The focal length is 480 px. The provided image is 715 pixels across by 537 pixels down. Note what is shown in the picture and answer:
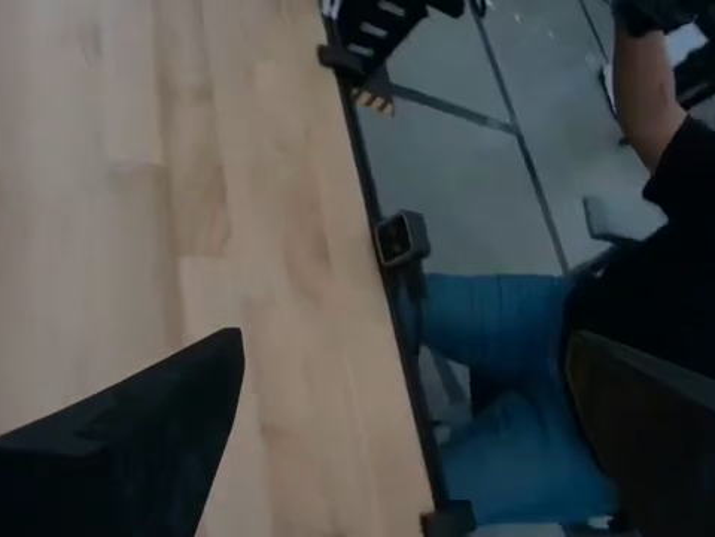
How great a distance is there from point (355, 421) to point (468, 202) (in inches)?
74.19

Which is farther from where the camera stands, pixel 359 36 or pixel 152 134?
pixel 359 36

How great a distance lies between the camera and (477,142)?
7.894ft

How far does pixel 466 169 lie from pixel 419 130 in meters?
0.301

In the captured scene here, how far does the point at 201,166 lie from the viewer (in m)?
0.419

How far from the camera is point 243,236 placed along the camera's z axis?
416 millimetres

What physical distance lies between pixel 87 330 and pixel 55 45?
233 mm

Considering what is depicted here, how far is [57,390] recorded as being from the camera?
0.988ft

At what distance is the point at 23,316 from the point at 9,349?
2.1 cm

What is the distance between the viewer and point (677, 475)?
2.92 inches

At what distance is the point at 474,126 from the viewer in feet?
8.068

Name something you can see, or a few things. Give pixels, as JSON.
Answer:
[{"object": "seated person", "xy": [669, 284]}]

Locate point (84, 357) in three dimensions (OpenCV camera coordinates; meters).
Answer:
(-0.177, 0.058, 0.316)

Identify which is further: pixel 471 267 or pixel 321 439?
pixel 471 267

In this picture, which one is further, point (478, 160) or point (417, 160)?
point (478, 160)

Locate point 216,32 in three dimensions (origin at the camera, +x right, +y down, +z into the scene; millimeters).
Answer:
(-140, -236, 486)

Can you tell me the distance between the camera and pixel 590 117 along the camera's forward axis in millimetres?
3440

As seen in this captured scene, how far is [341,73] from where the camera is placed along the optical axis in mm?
573
